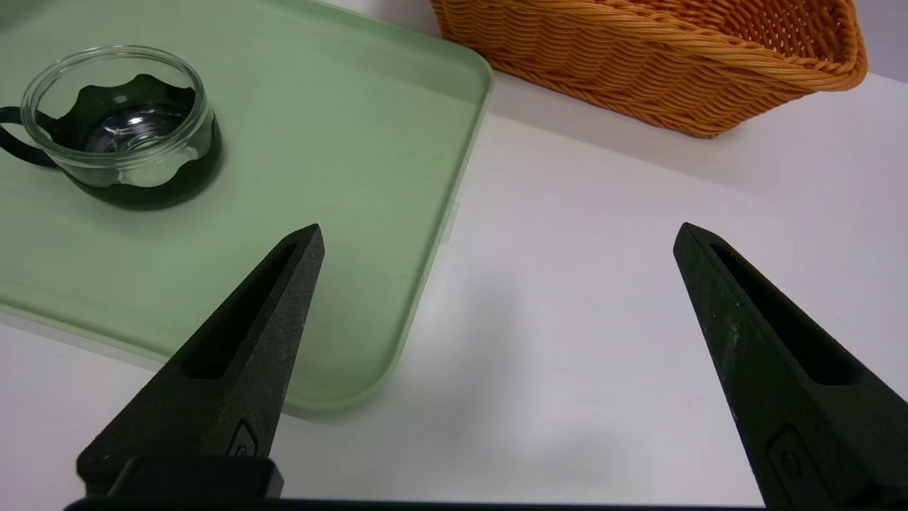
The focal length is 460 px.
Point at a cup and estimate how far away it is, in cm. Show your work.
Position in the image: (115, 114)
Edges: (82, 190), (155, 48)
Apparent size = √((155 − 82)² + (190 − 48)²) = 160 px
Physical size ≈ 8.1 cm
Distance from the camera = focal length × physical size / apparent size = 460 × 8.1 / 160 = 23.3 cm
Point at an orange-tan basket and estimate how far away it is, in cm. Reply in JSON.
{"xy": [691, 64], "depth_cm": 27.8}
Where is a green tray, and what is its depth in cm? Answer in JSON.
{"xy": [348, 96], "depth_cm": 31.0}
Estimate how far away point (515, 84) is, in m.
0.345
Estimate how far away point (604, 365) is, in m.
0.244
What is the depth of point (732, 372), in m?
0.088
